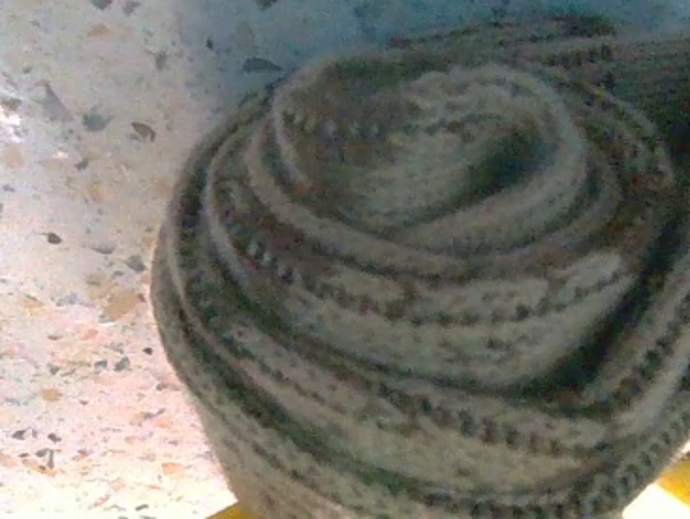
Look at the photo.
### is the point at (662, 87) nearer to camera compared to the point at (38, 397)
Yep.

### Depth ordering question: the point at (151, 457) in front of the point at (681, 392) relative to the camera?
Nope.

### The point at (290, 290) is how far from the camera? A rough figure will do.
6 cm.

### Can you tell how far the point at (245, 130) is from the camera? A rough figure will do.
7 cm.

